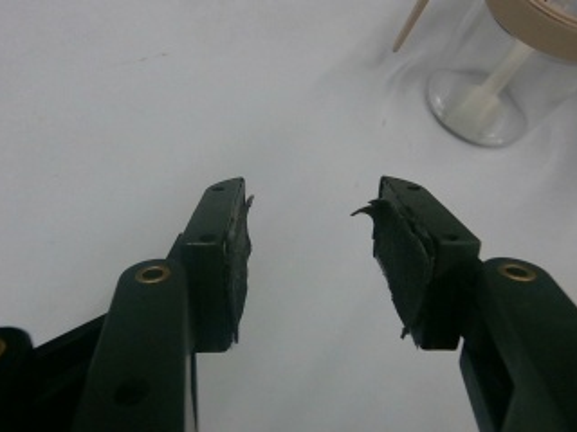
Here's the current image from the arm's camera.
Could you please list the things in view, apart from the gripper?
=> Clear container, tan ring, pale sticks, white surface
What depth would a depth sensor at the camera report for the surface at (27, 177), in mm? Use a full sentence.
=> The image puts the surface at (27, 177) at a depth of 214 mm.
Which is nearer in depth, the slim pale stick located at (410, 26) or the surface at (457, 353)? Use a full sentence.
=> Of the slim pale stick located at (410, 26) and the surface at (457, 353), the lower depth value goes to the surface at (457, 353).
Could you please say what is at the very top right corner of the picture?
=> It is a tan, ring-shaped object, only partly in view.
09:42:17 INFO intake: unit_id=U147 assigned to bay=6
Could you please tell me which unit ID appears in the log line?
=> The unit ID in the log line is U147.
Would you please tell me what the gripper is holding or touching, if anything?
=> The gripper isn't holding anything; its jaws are open and empty.
